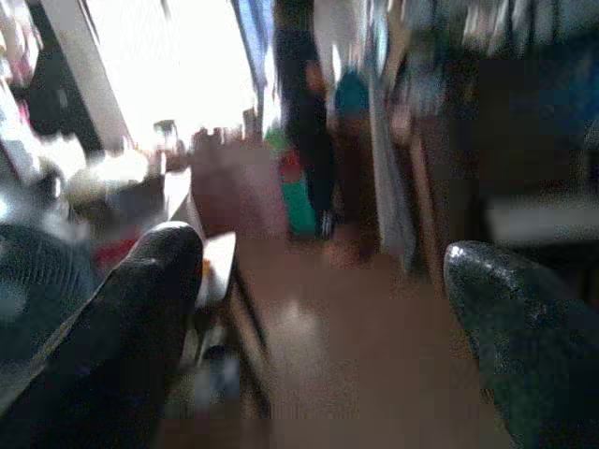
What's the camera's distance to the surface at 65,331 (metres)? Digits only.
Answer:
0.060
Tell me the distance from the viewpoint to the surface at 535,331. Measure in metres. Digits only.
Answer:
0.068
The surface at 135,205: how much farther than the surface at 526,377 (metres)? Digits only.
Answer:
0.855
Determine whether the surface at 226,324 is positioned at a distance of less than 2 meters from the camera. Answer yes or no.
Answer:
Yes
